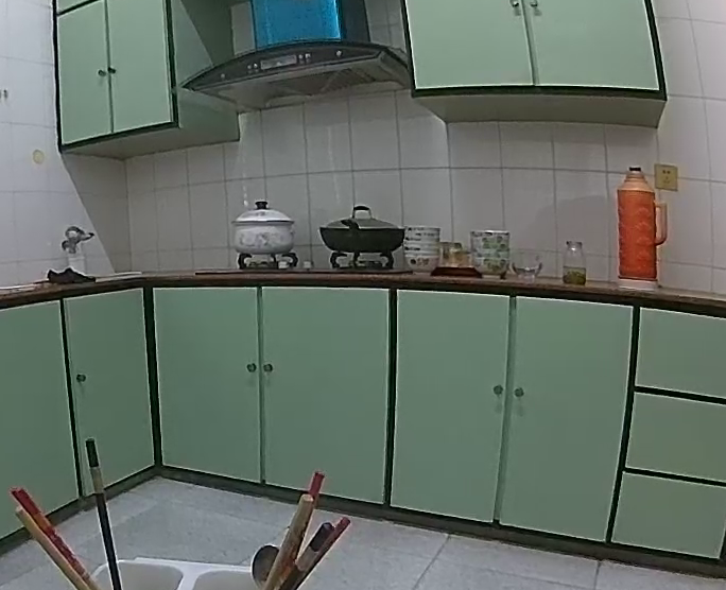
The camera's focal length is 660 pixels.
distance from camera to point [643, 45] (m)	1.74
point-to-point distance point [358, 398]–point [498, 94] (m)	1.07
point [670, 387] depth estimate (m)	1.71
